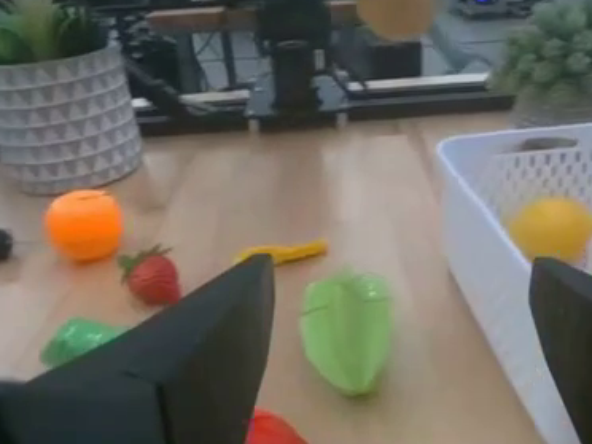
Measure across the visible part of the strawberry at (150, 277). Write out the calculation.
True size ≈ 3.0 cm
Opposite edges: (128, 284), (176, 271)
Apparent size = √((176 - 128)² + (284 - 271)²) = 50 px
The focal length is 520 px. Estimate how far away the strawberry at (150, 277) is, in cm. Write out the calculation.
Distance from the camera = focal length × true size / apparent size = 520 × 3.0 / 50 = 31.2 cm
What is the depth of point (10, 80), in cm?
44.3
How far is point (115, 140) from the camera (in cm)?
50.9
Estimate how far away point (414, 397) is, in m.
0.264
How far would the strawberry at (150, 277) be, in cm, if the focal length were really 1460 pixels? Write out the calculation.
Distance from the camera = focal length × true size / apparent size = 1460 × 3.0 / 50 = 87.6 cm
